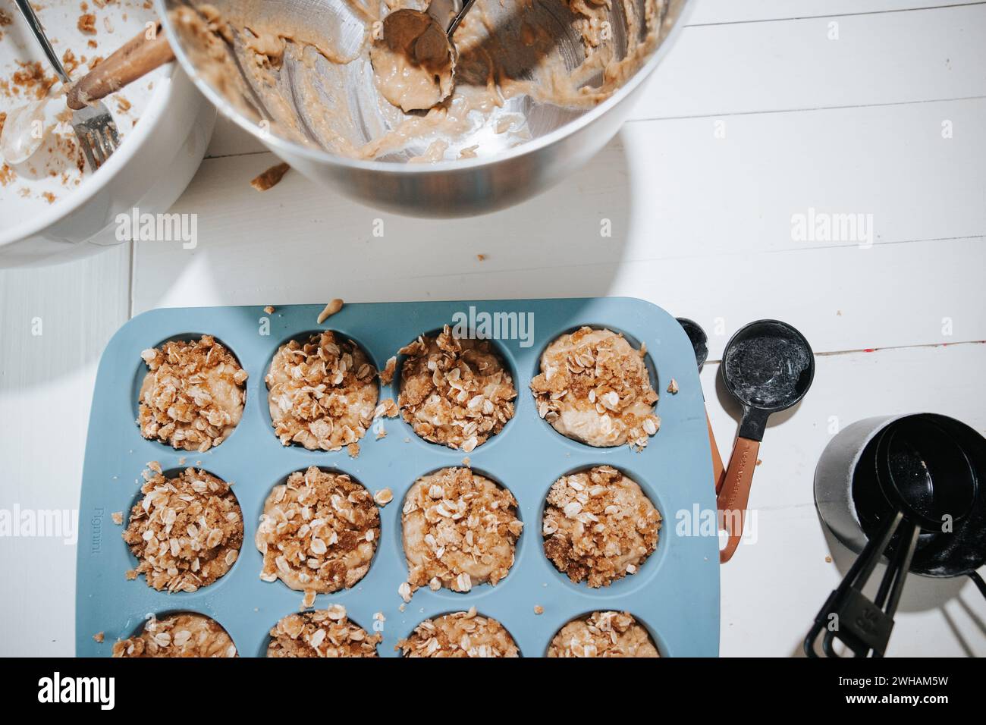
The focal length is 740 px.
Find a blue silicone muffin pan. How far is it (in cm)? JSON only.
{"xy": [397, 466], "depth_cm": 38.3}
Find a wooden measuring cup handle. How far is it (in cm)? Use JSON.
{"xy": [736, 493], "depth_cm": 40.6}
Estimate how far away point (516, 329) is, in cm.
38.7
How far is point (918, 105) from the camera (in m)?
0.445
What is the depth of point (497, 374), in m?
0.386
